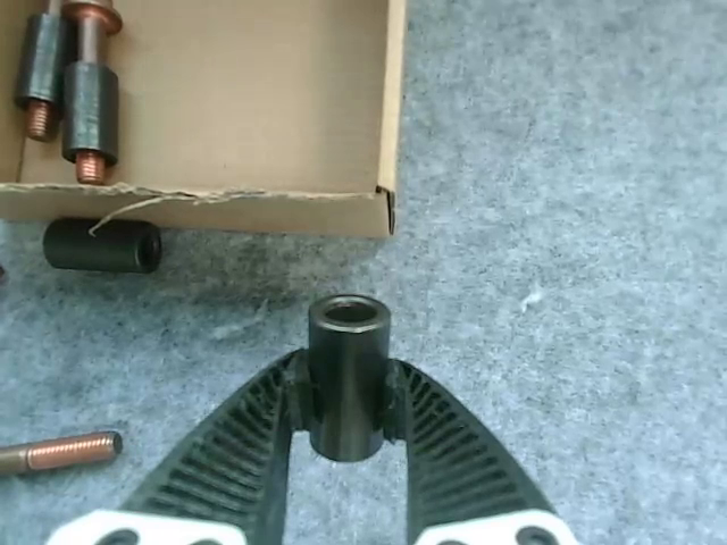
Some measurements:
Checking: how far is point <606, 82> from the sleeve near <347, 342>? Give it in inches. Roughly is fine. 6
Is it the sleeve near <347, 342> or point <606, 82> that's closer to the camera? sleeve near <347, 342>
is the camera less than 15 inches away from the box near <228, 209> yes
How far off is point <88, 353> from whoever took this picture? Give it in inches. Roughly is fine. 8
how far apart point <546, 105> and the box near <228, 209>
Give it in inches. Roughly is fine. 5
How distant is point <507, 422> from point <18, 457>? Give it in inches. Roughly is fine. 7
